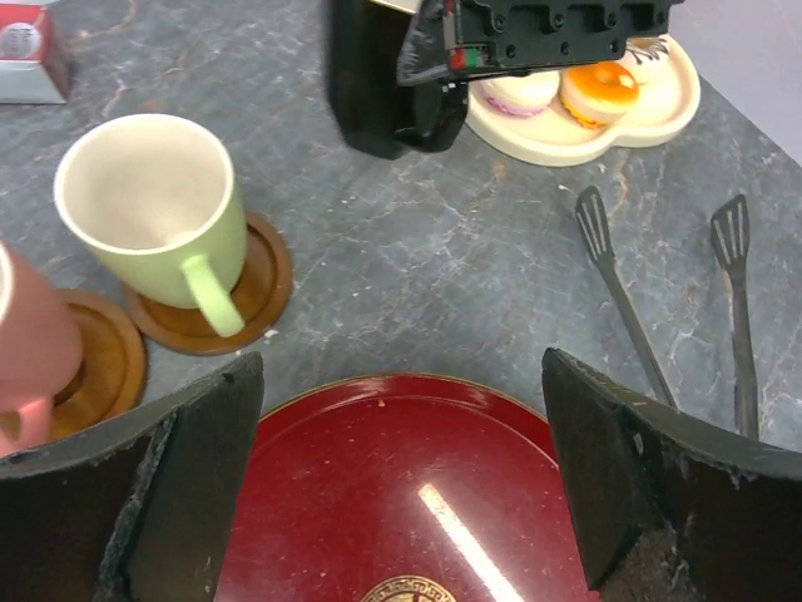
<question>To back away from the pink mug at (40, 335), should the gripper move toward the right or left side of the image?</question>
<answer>right</answer>
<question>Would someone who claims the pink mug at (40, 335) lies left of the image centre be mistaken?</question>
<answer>no</answer>
